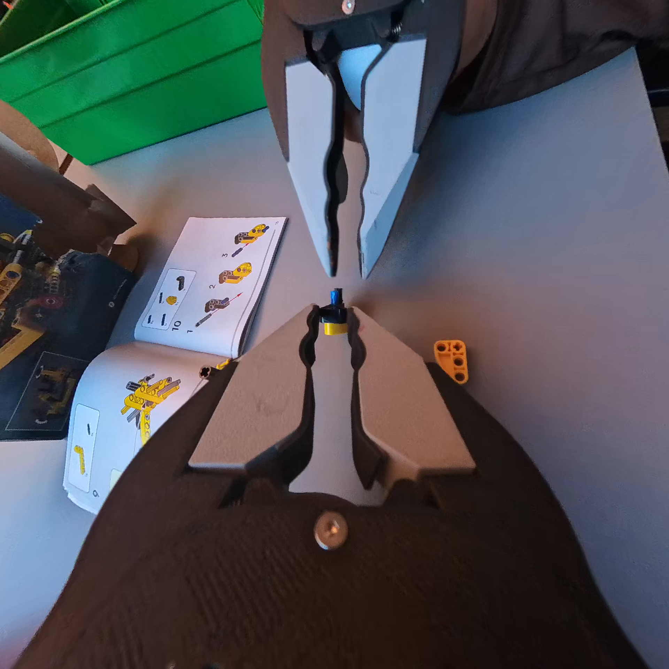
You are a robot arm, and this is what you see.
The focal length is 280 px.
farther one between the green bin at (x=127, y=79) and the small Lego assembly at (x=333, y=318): The green bin.
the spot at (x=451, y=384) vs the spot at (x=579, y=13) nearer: The spot at (x=451, y=384).
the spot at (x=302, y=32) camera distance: 0.131 meters.
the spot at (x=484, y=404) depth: 0.146 meters.
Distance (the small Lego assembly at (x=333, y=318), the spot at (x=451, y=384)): 0.079 meters.
